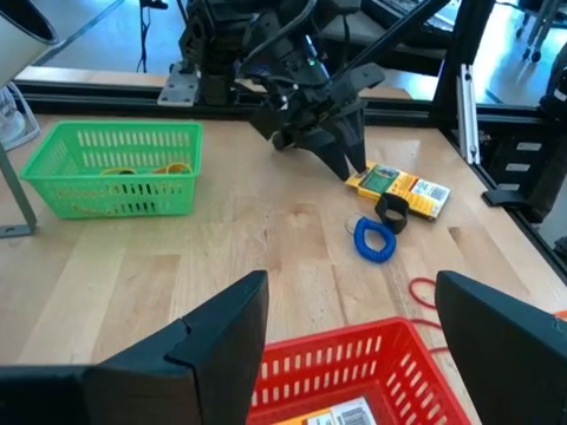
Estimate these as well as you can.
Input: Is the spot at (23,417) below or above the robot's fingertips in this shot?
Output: below
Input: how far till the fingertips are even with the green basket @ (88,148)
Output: 33.0 cm
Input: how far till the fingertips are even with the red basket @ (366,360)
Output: 11.2 cm
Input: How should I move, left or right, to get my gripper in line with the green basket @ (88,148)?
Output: left
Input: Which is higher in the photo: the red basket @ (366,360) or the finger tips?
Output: the finger tips
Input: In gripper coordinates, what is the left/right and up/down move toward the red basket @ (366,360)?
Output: 2.2 cm to the right, 12.4 cm down
